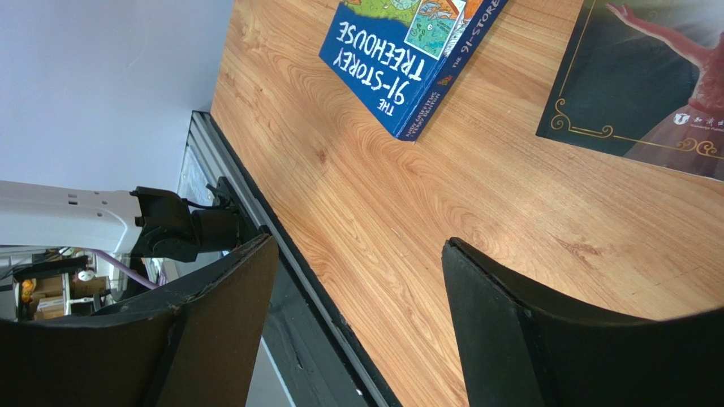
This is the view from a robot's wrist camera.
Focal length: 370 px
distance gripper fingertips→the blue Treehouse book? (in inches) Digits only. -> 7.3
